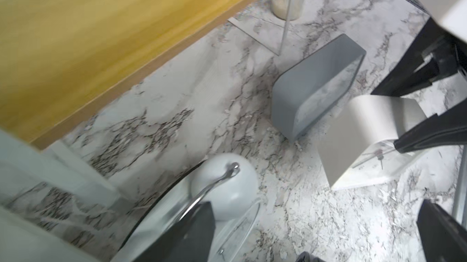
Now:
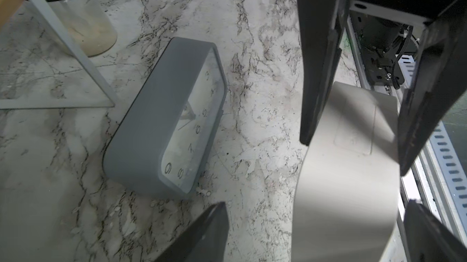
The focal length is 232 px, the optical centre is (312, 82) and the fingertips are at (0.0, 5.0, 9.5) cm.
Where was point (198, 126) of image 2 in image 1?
[320, 101]
